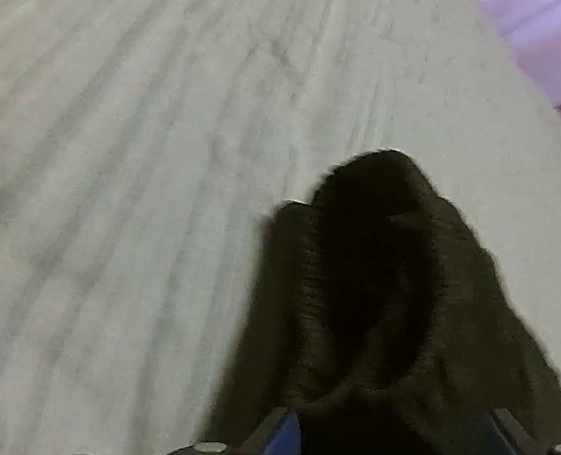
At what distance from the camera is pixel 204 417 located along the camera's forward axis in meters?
0.224

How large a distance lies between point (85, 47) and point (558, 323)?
0.645 metres

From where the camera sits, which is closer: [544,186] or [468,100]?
[468,100]

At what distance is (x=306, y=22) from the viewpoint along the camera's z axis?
530 mm

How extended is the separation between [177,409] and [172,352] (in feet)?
0.076

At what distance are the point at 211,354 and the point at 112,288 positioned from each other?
52mm

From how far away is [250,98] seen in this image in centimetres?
39.7

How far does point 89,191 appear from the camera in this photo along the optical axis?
0.755ft

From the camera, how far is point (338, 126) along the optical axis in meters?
0.477

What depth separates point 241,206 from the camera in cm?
31.6

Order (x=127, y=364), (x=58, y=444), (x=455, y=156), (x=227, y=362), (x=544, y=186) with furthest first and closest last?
(x=544, y=186), (x=455, y=156), (x=227, y=362), (x=127, y=364), (x=58, y=444)

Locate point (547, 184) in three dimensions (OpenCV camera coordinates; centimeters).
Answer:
(46.6, -8.2, 99.3)

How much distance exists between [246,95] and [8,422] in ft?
0.911

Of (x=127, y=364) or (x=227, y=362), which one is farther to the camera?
(x=227, y=362)

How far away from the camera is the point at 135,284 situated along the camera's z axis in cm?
23.0

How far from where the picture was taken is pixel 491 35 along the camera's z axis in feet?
4.150

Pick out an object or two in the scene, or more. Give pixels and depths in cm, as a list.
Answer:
- striped bedspread (24, 97): 21.8 cm

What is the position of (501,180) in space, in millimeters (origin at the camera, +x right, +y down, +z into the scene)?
(295, -67, 778)
